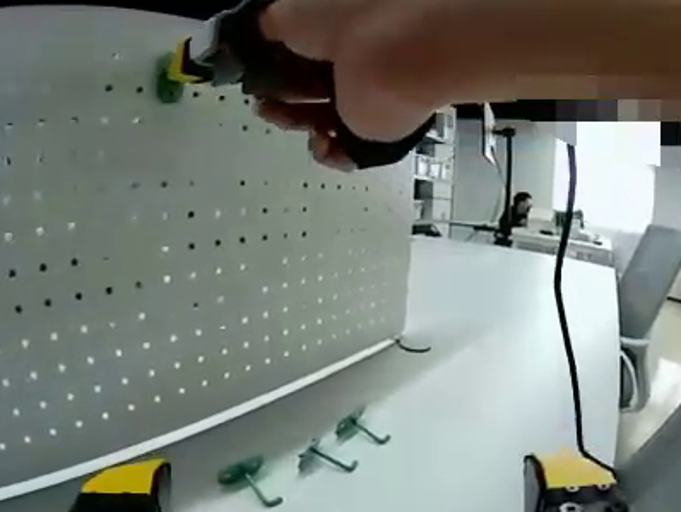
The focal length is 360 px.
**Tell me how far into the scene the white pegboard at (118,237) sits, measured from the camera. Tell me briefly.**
23.8 centimeters, roughly.

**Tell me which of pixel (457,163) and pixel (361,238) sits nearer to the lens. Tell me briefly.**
Looks like pixel (361,238).

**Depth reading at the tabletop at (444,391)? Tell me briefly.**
Around 40.1 centimeters.

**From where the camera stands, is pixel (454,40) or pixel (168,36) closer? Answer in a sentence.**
Pixel (454,40) is in front.

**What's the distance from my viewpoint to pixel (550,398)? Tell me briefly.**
Looks like 37.1 centimeters.

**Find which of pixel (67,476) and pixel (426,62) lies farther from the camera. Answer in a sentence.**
Pixel (67,476), it's more distant.

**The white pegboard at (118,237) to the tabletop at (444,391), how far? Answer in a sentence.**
I'd say 38.0 centimeters.

